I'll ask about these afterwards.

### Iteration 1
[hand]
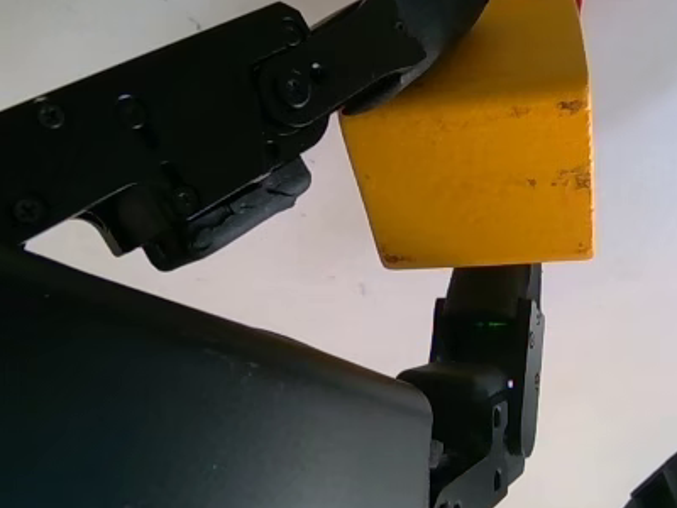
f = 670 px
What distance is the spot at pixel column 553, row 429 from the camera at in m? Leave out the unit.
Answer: 0.475
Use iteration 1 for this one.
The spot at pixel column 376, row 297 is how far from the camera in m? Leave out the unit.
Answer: 0.370

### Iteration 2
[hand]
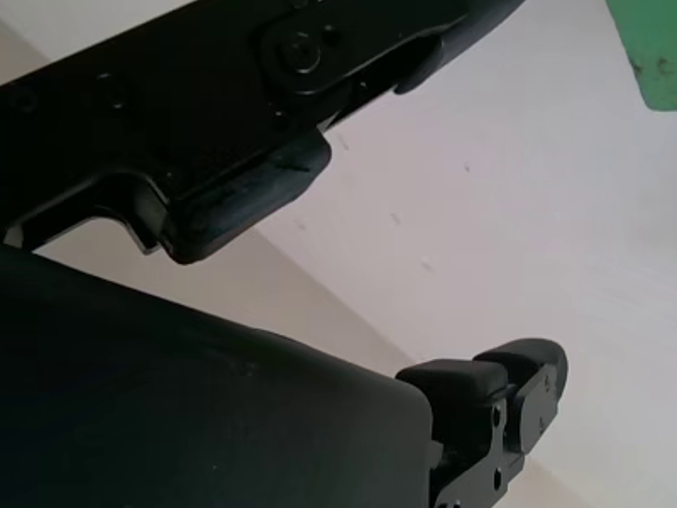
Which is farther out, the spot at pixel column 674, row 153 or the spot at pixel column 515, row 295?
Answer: spot at pixel column 515, row 295
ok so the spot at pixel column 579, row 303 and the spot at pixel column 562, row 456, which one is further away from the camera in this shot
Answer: spot at pixel column 562, row 456
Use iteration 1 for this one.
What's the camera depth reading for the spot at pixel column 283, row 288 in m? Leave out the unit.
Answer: 0.368

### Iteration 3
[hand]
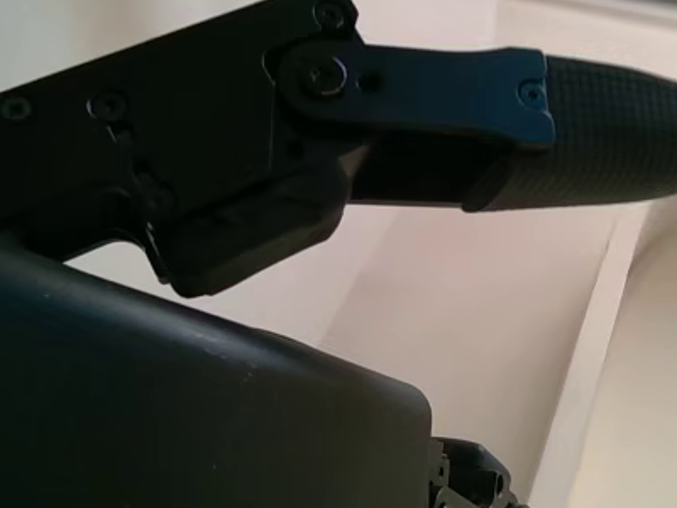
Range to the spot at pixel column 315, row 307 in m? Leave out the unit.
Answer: 0.655
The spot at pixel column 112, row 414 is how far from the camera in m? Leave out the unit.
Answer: 0.059
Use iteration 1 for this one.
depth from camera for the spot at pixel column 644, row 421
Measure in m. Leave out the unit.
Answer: 0.460
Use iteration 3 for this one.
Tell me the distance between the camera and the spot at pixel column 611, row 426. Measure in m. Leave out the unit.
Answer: 0.580
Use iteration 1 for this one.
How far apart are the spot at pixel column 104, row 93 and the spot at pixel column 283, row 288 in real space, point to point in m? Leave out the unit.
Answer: 0.291
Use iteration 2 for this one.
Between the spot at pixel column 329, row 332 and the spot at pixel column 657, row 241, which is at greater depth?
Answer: spot at pixel column 329, row 332
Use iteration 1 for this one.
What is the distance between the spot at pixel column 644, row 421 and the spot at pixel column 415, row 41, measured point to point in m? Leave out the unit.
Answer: 0.440
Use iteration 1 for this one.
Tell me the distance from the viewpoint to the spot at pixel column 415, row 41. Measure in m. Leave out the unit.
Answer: 0.100
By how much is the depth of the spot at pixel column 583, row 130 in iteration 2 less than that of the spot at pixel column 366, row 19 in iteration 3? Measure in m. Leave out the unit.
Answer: 0.265
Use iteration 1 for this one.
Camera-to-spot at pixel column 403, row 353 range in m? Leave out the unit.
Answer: 0.411
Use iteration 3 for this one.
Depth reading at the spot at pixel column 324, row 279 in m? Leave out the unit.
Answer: 0.648
